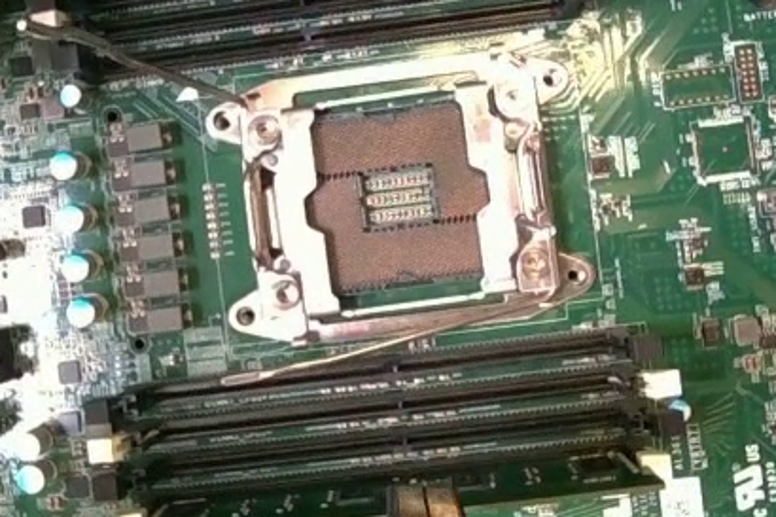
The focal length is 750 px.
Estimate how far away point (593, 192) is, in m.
0.210
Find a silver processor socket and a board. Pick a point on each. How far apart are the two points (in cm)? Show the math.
Silver processor socket: pixel (398, 205), depth ≈ 21.2 cm
Board: pixel (597, 69), depth ≈ 21.0 cm
Difference across the image ≈ 6.8 cm
Depth difference = 21.2 - 21.0 = 0.2 cm
Straight-line distance = √(difference across the image² + depth difference²) = √(6.8² + 0.2²) = 6.8 cm
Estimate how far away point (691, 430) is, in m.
0.208
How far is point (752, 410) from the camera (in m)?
0.207
